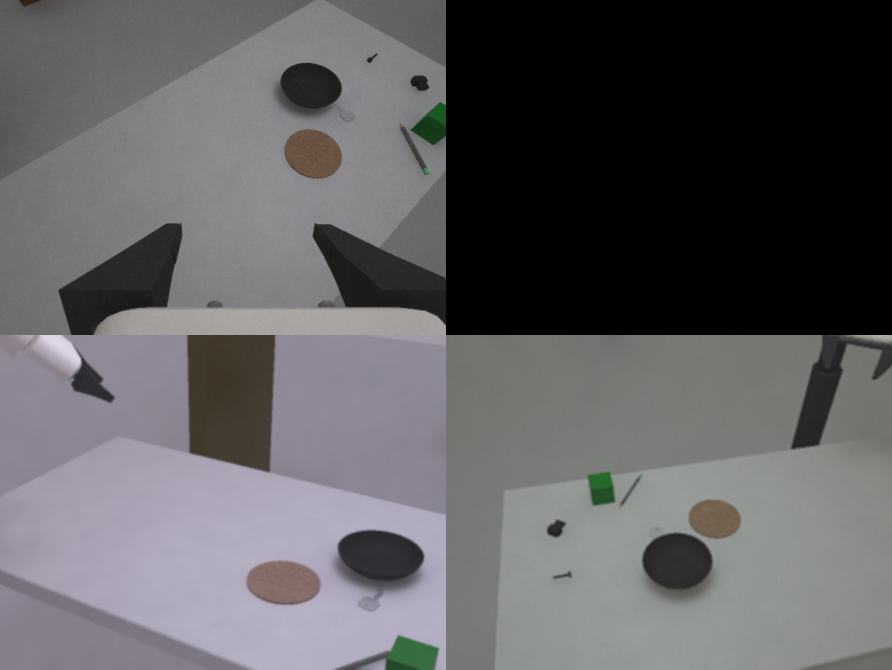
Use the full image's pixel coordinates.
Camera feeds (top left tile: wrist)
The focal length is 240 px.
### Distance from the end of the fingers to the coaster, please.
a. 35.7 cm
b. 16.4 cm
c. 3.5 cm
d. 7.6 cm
a

